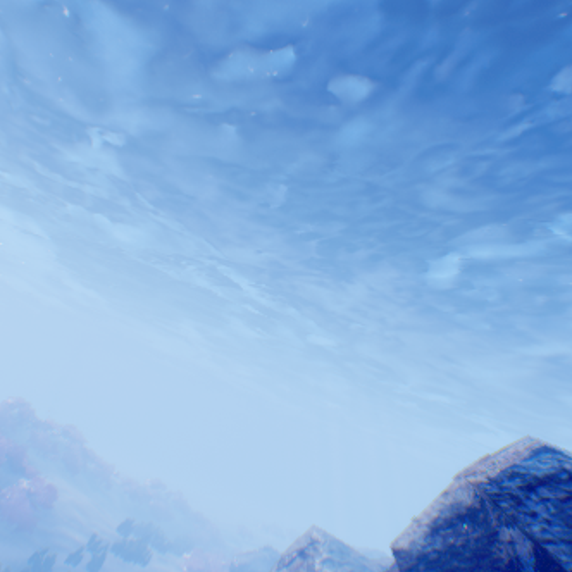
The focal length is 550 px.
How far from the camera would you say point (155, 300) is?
42710 millimetres

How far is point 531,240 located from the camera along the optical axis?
1665 centimetres

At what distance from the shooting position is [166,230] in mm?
26474

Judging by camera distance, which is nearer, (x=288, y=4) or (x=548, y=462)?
(x=548, y=462)

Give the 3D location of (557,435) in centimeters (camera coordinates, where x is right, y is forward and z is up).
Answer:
(1876, 4001, -1010)

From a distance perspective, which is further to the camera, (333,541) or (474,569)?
(333,541)

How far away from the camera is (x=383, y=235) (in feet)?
63.9

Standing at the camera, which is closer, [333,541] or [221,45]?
[333,541]

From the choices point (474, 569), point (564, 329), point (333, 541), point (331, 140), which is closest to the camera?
point (474, 569)

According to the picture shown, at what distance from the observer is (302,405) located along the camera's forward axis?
242 feet

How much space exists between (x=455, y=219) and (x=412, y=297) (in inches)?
304

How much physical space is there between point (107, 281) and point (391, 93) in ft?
112

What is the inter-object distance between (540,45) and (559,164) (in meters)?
3.80

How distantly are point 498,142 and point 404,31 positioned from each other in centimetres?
387

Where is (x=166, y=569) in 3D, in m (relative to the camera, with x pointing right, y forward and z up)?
(-4.45, 21.20, -10.30)

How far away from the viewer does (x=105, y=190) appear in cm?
2412

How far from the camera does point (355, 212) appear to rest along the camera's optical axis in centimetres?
1855

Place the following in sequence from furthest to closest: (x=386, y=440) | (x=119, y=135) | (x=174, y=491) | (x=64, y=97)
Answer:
(x=386, y=440) > (x=174, y=491) > (x=119, y=135) > (x=64, y=97)

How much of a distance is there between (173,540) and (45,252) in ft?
75.2

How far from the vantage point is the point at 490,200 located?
15.4m

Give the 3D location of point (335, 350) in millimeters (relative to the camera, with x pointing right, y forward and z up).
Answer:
(3303, 38427, -4229)

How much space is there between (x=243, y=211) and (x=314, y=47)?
1011cm

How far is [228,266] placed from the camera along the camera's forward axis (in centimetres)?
2863
